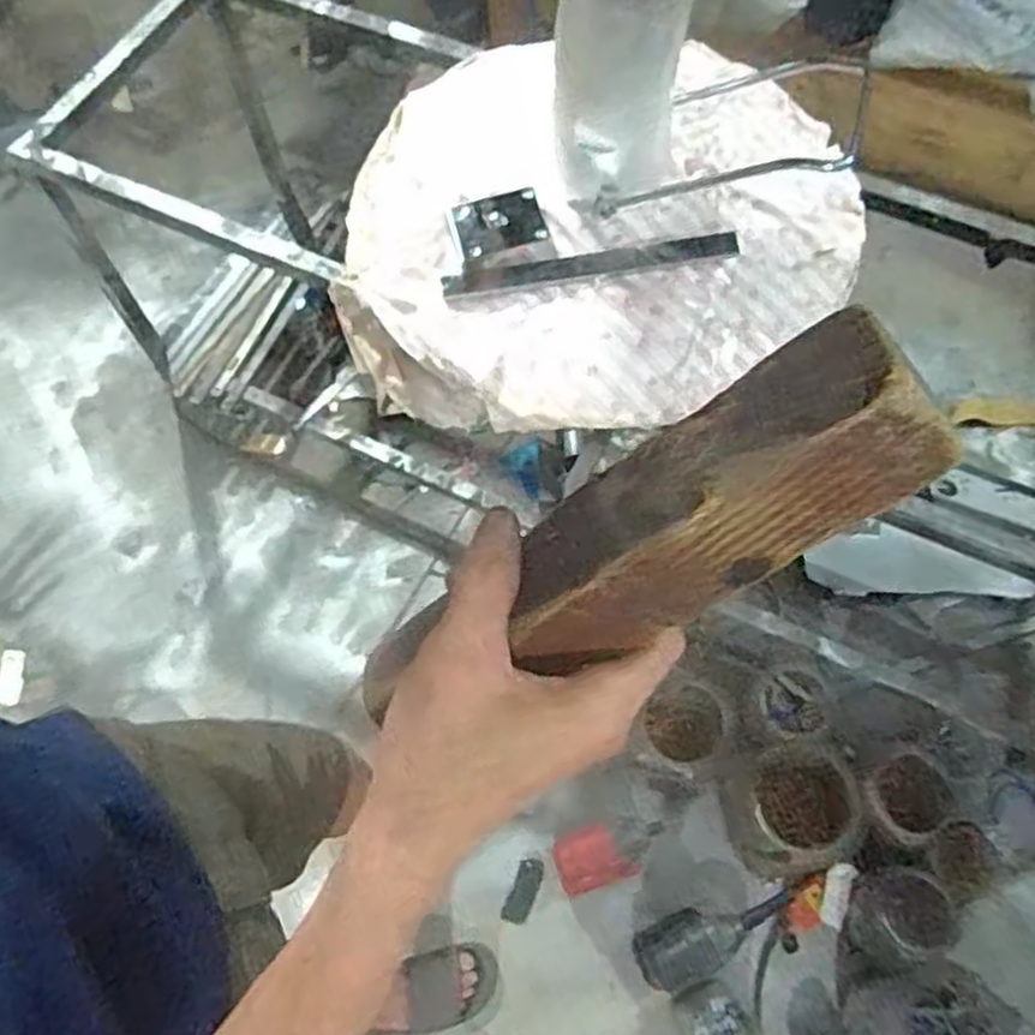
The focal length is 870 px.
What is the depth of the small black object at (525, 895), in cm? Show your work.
Opposite edges: (536, 857), (511, 923)
Physical size ≈ 10.9 cm
Apparent size = √((536 − 511)² + (923 − 857)²) = 71 px
Depth = focal length × physical size ÷ apparent size = 870 × 10.9 ÷ 71 = 133.6 cm
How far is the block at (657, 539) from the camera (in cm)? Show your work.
Opposite edges: (376, 722), (912, 364)
Physical size ≈ 22.7 cm
Apparent size = √((912 − 376)² + (722 − 364)²) = 645 px
Depth = focal length × physical size ÷ apparent size = 870 × 22.7 ÷ 645 = 30.6 cm
